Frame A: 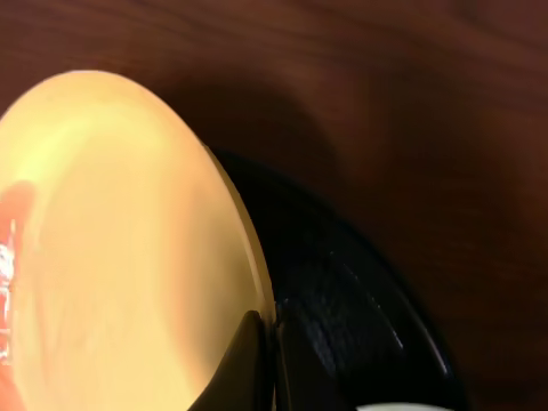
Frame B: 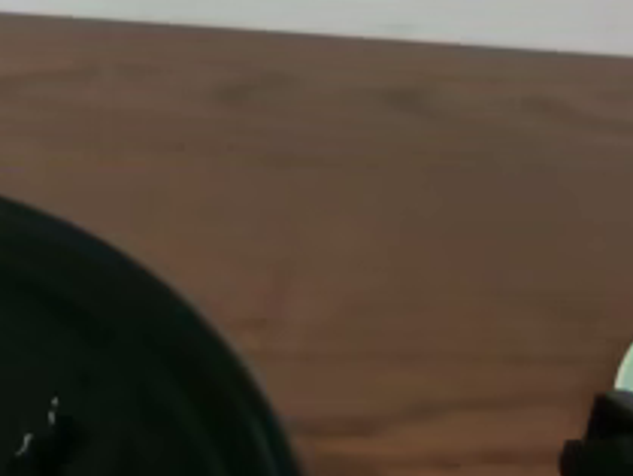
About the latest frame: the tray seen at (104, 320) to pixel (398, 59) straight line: 0.30 meters
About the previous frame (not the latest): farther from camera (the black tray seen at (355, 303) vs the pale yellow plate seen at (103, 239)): The black tray
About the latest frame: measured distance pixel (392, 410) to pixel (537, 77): 0.30 meters
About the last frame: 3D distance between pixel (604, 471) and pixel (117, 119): 0.42 meters
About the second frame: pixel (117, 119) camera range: 0.50 meters
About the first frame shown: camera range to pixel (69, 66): 0.23 meters
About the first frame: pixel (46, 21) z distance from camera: 0.23 meters
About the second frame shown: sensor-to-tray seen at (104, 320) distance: 0.36 meters
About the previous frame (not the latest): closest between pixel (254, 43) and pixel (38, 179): Pixel (38, 179)
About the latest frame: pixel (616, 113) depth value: 0.58 meters
